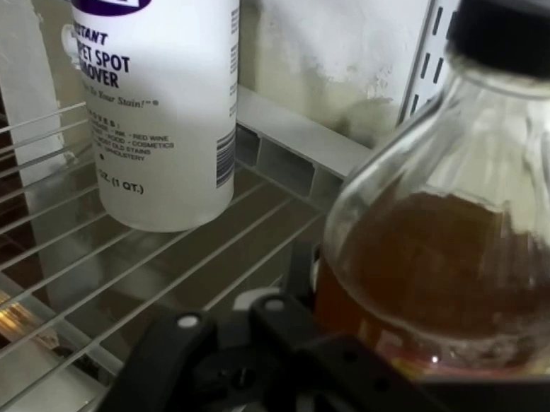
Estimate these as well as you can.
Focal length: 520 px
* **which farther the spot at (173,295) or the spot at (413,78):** spot at (413,78)
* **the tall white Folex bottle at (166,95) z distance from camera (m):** 0.26
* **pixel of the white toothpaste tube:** white toothpaste tube not found
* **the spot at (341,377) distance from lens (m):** 0.09
